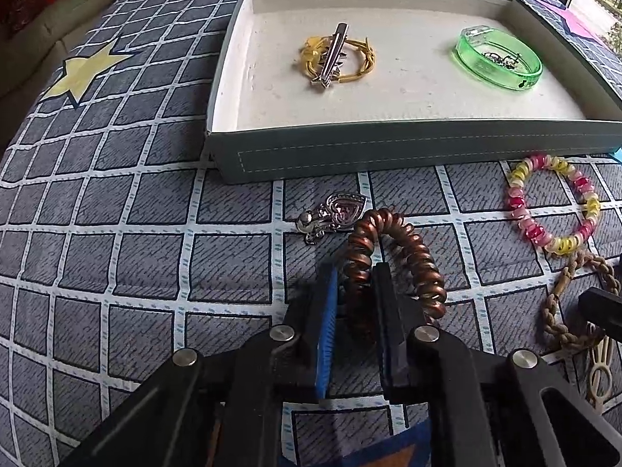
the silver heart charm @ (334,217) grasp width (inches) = 0.6
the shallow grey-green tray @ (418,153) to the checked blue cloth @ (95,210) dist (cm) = 18.3
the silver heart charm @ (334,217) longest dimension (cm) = 3.3
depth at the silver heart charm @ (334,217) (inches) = 5.6
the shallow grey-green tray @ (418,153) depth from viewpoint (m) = 0.156
